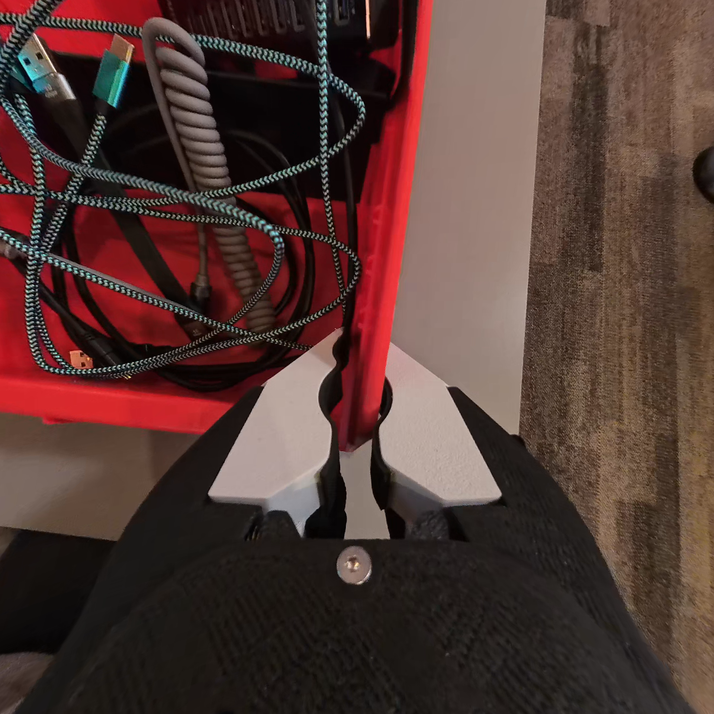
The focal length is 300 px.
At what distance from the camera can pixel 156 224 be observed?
196mm

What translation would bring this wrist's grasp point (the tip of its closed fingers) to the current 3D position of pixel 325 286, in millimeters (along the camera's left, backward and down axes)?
(20, -42, -33)

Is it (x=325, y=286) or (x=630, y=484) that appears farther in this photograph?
(x=630, y=484)

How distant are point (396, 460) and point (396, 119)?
129 mm

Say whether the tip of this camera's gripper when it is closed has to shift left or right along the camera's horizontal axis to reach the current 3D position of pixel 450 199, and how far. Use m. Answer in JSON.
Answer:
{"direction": "right", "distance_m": 0.068}

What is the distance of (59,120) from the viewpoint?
0.418 feet

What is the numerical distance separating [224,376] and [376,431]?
4.73 inches

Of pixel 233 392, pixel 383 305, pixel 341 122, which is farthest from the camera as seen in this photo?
pixel 233 392

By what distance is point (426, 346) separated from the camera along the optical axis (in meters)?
0.202

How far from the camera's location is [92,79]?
13.1cm

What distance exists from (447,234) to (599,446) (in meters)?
1.035

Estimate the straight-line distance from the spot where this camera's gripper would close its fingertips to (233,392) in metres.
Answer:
0.083

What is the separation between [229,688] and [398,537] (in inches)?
6.46

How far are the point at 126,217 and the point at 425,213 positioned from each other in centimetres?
17.9

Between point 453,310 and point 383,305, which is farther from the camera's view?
point 453,310

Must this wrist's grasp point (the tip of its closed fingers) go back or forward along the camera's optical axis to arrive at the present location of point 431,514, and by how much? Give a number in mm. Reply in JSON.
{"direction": "back", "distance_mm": 92}

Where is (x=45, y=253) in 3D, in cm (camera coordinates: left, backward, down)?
(13.6, -13.1, -4.5)

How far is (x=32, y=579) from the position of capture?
179mm

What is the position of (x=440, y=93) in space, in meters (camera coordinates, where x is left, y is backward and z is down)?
(-0.064, -0.230, -0.203)

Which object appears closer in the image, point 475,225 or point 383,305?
point 383,305

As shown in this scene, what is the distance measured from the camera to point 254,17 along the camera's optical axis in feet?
0.463

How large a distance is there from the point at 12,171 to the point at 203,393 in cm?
15.1

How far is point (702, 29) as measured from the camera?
116.9 centimetres

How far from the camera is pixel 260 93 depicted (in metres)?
0.130

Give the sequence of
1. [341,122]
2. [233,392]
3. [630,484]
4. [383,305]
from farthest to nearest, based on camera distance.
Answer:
[630,484], [233,392], [341,122], [383,305]

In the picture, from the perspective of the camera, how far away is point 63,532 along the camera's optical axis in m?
0.173

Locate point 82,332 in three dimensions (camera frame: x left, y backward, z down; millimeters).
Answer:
(146, -160, -13)
